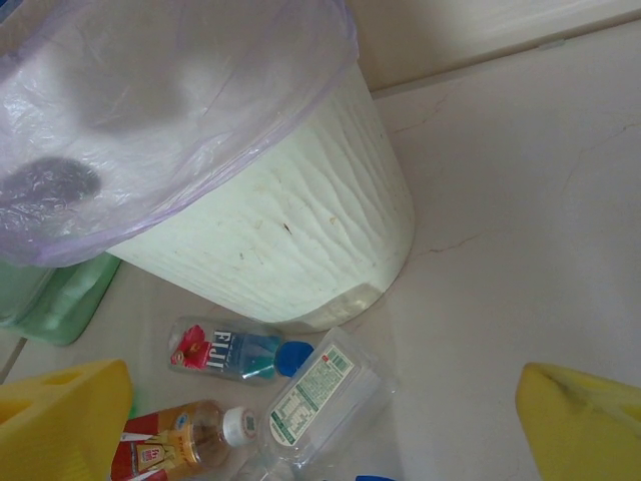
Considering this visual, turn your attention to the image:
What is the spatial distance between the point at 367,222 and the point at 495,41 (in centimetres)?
31.7

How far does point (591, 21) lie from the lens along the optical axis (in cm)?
40.5

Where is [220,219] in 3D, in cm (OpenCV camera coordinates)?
(-5.2, -1.1, 21.0)

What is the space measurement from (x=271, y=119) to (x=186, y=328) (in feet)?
0.897

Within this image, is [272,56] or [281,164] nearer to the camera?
[272,56]

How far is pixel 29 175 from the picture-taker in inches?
5.93

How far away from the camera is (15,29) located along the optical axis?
30.4cm

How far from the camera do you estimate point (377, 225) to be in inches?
11.87

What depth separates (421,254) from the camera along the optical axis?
0.364m

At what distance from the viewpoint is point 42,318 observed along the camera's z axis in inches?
20.68

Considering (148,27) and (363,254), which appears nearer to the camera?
(148,27)

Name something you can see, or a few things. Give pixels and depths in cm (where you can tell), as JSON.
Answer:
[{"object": "clear bottle", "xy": [321, 393]}, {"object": "FIJI bottle", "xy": [235, 351], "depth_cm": 34.5}]

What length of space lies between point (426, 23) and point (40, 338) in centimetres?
65.2

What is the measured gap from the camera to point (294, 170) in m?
0.218

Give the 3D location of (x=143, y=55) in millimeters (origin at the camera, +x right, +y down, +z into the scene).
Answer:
(-64, -67, 142)

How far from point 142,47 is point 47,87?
3.5 cm

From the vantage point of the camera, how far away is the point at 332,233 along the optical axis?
26.7cm

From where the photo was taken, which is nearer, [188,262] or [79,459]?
[79,459]
